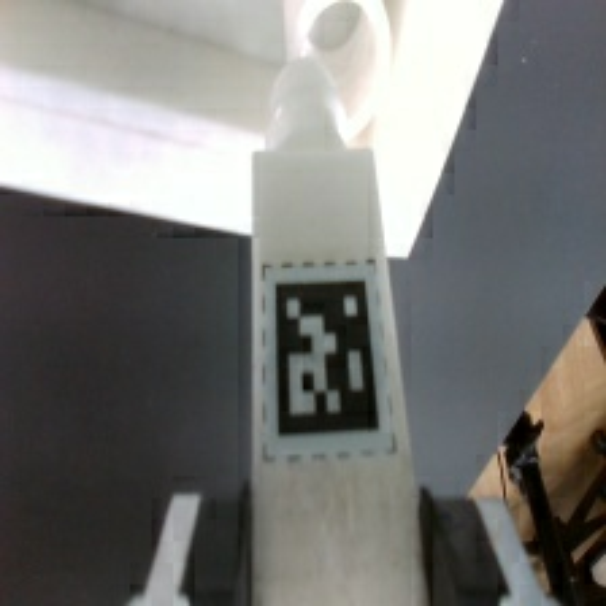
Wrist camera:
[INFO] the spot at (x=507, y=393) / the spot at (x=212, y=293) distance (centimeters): 20
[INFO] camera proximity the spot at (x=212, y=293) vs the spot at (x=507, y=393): spot at (x=212, y=293)
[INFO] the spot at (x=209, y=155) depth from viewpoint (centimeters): 15
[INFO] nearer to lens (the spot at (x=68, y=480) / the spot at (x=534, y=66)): spot at (x=534, y=66)
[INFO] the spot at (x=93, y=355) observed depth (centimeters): 23
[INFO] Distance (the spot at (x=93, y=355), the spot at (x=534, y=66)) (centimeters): 23
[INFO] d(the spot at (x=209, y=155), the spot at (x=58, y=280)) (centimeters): 10
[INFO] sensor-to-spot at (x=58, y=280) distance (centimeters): 20
